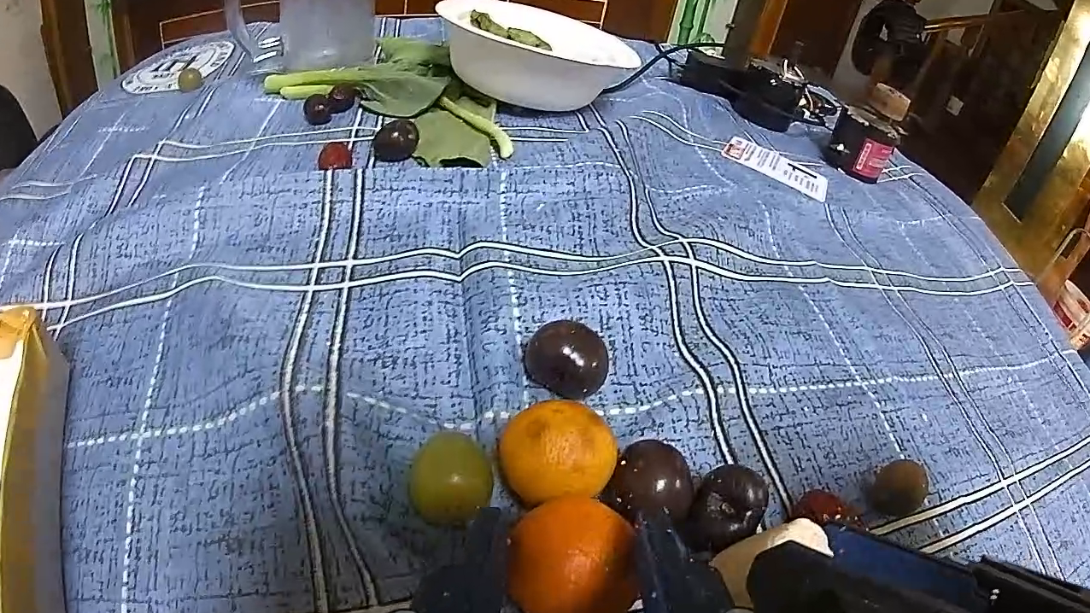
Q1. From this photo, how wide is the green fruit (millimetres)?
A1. My estimate is 24 millimetres.

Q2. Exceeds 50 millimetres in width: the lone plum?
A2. No

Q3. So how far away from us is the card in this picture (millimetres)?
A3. Estimated at 355 millimetres.

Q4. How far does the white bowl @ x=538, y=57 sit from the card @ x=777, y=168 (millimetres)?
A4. About 197 millimetres.

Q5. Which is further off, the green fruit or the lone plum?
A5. The lone plum.

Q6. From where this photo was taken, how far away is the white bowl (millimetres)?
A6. I'd estimate 275 millimetres.

